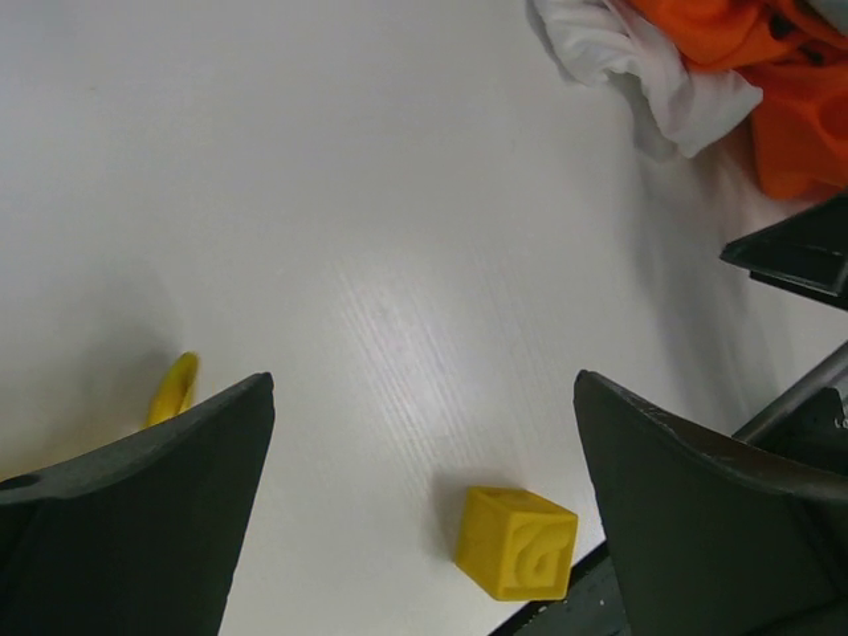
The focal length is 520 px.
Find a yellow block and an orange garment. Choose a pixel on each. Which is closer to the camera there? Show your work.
Yellow block: pixel (517, 535), depth ≈ 31.3 cm
Orange garment: pixel (787, 52), depth ≈ 38.2 cm
Compare the depths: 31.3 < 38.2
Answer: yellow block
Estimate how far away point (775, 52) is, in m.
0.374
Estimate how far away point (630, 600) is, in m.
0.110
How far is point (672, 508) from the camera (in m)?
0.090
